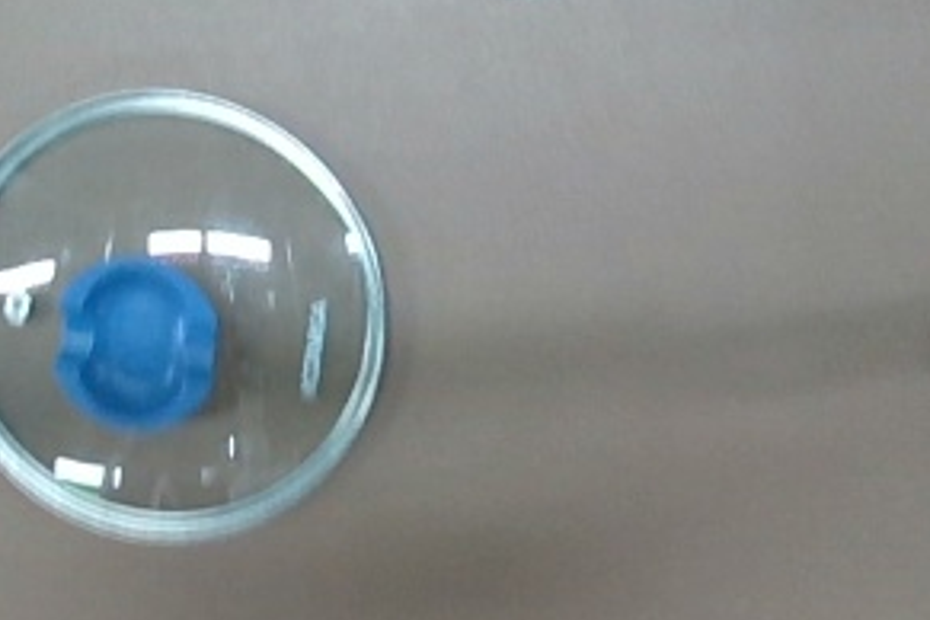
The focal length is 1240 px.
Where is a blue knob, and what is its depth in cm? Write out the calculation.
Position in the image: (135, 365)
Opposite edges: (130, 430), (144, 261)
Span in the image = √((144 - 130)² + (430 - 261)²) = 170 px
True span ≈ 5.8 cm
Distance = focal length · true span / span in the image = 1240 · 5.8 / 170 = 42.3 cm
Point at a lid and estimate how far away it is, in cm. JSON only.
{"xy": [158, 292], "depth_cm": 42.3}
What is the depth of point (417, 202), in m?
0.470
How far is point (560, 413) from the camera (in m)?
0.487
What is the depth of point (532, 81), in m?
0.461
